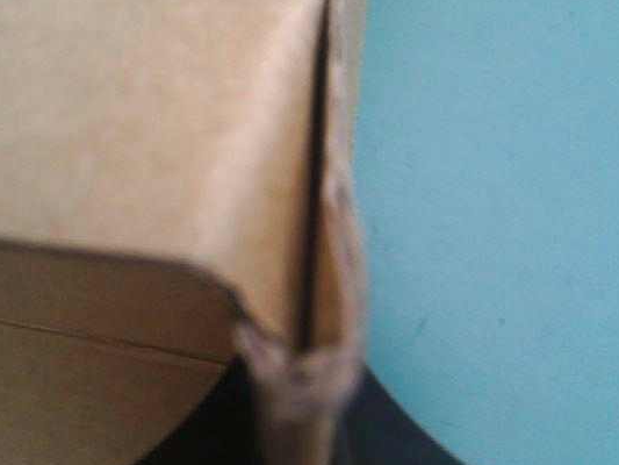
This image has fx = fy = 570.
depth from camera for the spot at pixel [528, 9]
I need it in inches. Number only.
11.8
Distance from the spot at pixel [582, 297] to the spot at pixel [465, 130] in inches? Number only.
3.8
Find the distance between the spot at pixel [539, 48] and the camera. I need it in inches. Number only.
11.7
What's the depth to the spot at pixel [475, 320] in inches? Number only.
10.7
Kindly provide the distance between the spot at pixel [475, 320] and the spot at pixel [539, 48]. I need it in inches. Number only.
5.6
Tell me if the spot at pixel [582, 297] is nearer to the camera than 6 inches.
no
Let me check the distance from the spot at pixel [528, 9] to the spot at pixel [558, 409]. I need it in inches. Number only.
7.8
Tell me how far into the scene the spot at pixel [558, 409] sits, measured from the camera. I need it in inches. Number only.
10.4
